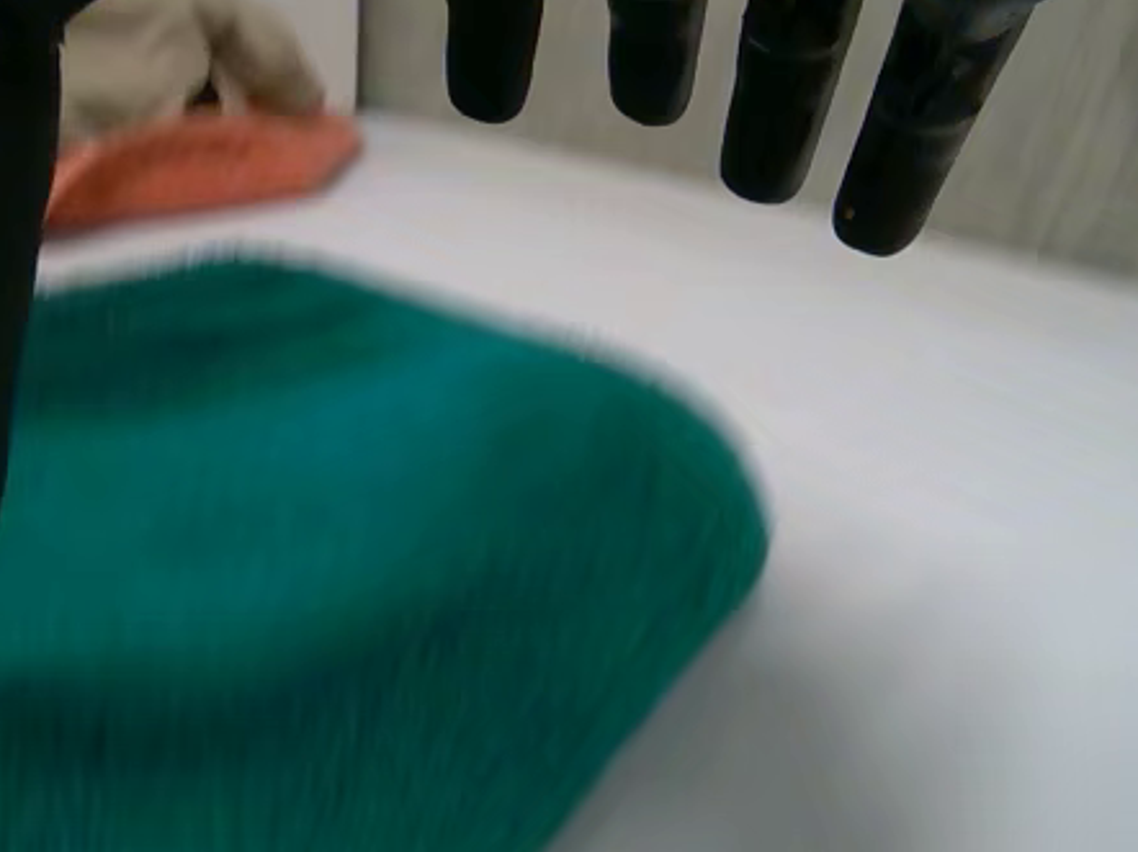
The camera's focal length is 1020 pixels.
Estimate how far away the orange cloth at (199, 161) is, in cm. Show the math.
Physical size ≈ 4.8 cm
Opposite edges: (192, 114), (208, 210)
Size in the image = √((208 - 192)² + (210 - 114)²) = 97 px
Distance = focal length × physical size / size in the image = 1020 × 4.8 / 97 = 50.5 cm
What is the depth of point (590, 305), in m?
0.42
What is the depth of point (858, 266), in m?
0.51
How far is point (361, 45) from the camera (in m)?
0.89
